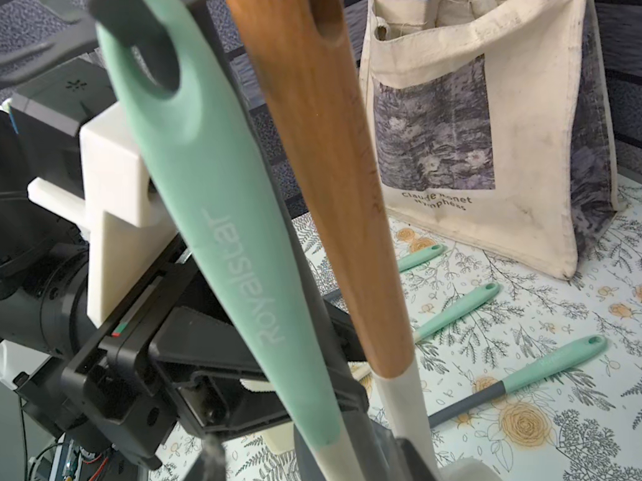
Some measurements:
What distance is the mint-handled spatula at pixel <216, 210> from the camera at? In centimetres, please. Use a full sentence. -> From the viewpoint of this photo, the mint-handled spatula at pixel <216, 210> is 7.9 cm away.
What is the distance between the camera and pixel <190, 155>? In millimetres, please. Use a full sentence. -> From where the picture was taken, pixel <190, 155> is about 73 mm away.
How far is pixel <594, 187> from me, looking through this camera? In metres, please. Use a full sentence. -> The distance from the camera to pixel <594, 187> is 0.538 m.
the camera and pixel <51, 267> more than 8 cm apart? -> Yes.
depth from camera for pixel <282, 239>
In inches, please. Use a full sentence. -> The distance between the lens and pixel <282, 239> is 3.5 in.
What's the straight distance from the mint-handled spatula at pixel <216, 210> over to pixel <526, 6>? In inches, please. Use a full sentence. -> The distance from the mint-handled spatula at pixel <216, 210> to pixel <526, 6> is 17.2 in.
